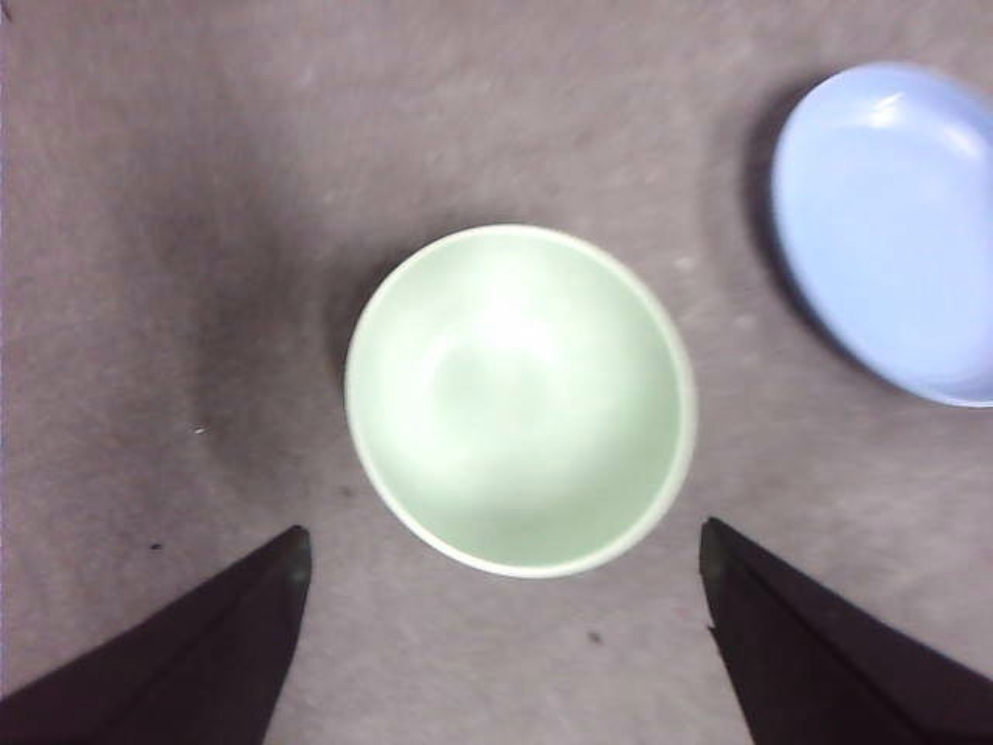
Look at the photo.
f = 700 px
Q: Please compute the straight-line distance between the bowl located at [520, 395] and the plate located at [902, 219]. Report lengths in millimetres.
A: approximately 252 mm
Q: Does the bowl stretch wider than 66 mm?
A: yes
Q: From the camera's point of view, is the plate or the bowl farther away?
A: the plate
